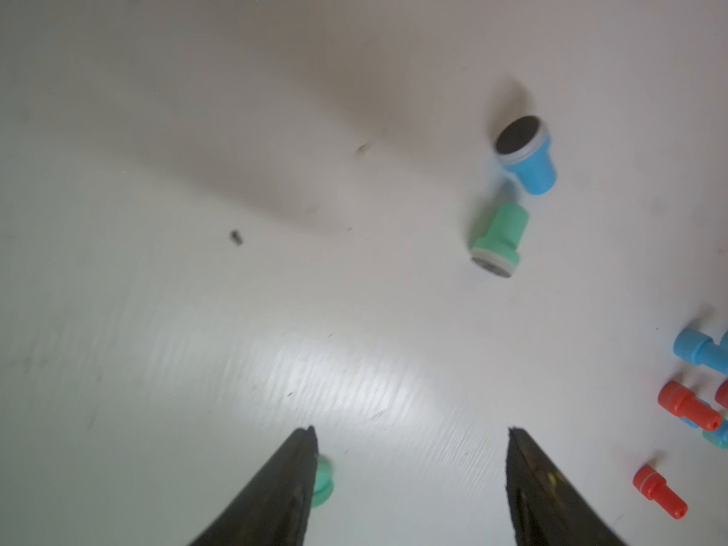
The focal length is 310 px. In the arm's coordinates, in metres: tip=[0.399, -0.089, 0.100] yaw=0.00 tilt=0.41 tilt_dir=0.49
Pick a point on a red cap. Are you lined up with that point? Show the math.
Red cap: pixel (650, 482)
Spot straight below the gripper: (356, 327)
Offset right in the image ~ 0.283 m
Offset up in the image ~ -0.200 m
Image right, in the arm's axes = (cos(yaw), sin(yaw)) = (cos(0.00), sin(0.00)) = (1.000, 0.000)
Image up, in the arm's axes = (-sin(yaw), cos(yaw)) = (0.000, 1.000)
Move = offset right * image right + offset up * image up = 0.283 * (1.000, 0.000) + (-0.200) * (0.000, 1.000) = (0.283, -0.200) m
New position = tip + move = (0.399, -0.089) + (0.283, -0.200) = (0.682, -0.289) m
Distance to move = sqrt(0.283**2 + (-0.200)**2) = 0.347 m
Lined up (within 0.02 m)? 0.347 >= 0.02, so no
